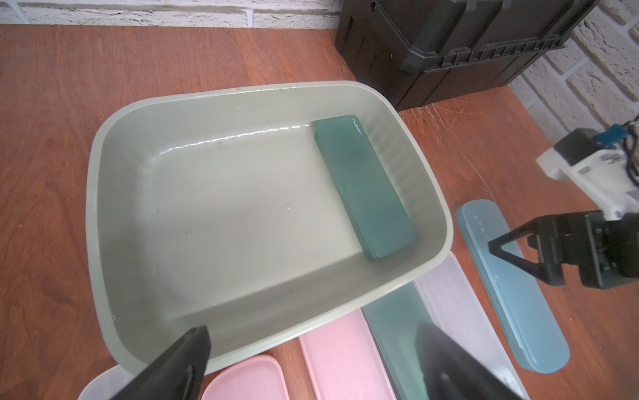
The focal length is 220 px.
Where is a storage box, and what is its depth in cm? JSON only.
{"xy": [93, 194], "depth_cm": 19.4}
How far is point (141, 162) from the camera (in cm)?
26.1
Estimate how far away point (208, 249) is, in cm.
24.9
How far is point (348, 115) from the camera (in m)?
0.335
